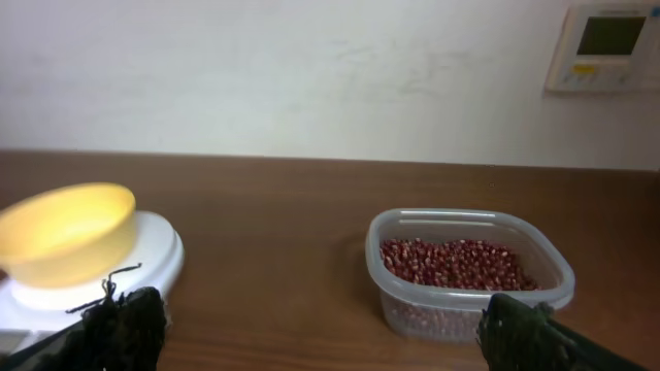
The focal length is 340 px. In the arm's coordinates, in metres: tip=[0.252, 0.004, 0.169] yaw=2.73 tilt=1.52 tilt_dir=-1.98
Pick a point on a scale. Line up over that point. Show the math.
Scale: at (33, 305)
Where the gripper would land: below the picture
Error right in the picture ≈ -0.251 m
Error up in the picture ≈ 0.135 m
Picture right, in the arm's axes = (cos(yaw), sin(yaw)) = (cos(2.73), sin(2.73)) = (-0.916, 0.400)
Picture up, in the arm's axes = (-sin(yaw), cos(yaw)) = (-0.400, -0.916)
Move = error right × picture right + error up × picture up = -0.251 × (-0.916, 0.400) + 0.135 × (-0.400, -0.916) = (0.176, -0.224) m
New position = tip + move = (0.252, 0.004) + (0.176, -0.224) = (0.428, -0.220) m
Distance to move = √(0.176² + (-0.224)²) = 0.285 m
Lined up before moving (within 0.02 m)? 0.285 ≥ 0.02, so no
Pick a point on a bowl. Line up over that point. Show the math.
Bowl: at (67, 228)
Where the gripper would land: below the picture
Error right in the picture ≈ -0.278 m
Error up in the picture ≈ 0.224 m
Picture right, in the arm's axes = (cos(yaw), sin(yaw)) = (cos(2.73), sin(2.73)) = (-0.916, 0.400)
Picture up, in the arm's axes = (-sin(yaw), cos(yaw)) = (-0.400, -0.916)
Move = error right × picture right + error up × picture up = -0.278 × (-0.916, 0.400) + 0.224 × (-0.400, -0.916) = (0.165, -0.316) m
New position = tip + move = (0.252, 0.004) + (0.165, -0.316) = (0.417, -0.312) m
Distance to move = √(0.165² + (-0.316)²) = 0.356 m
Lined up before moving (within 0.02 m)? 0.356 ≥ 0.02, so no
